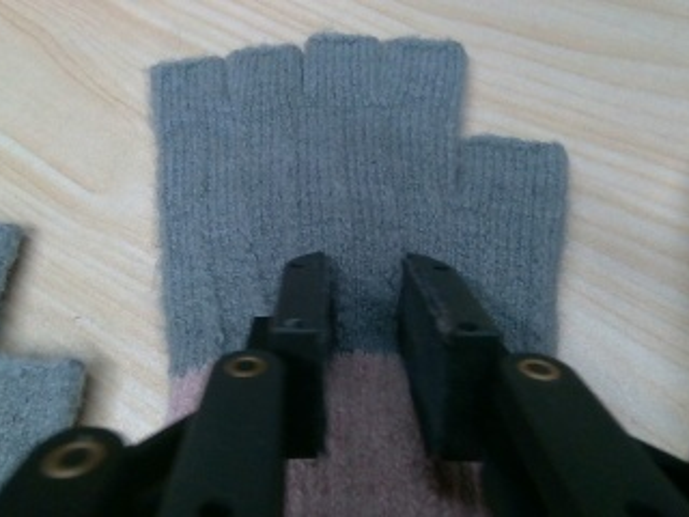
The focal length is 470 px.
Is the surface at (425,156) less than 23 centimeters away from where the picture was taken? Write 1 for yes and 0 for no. 1
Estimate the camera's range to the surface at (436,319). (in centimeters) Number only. 7.6
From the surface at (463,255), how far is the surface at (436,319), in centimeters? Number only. 3.2
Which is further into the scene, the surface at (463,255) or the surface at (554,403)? surface at (463,255)
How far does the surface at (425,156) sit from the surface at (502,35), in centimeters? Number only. 6.1
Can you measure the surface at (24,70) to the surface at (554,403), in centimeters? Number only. 18.2
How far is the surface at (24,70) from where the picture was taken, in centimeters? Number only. 15.1
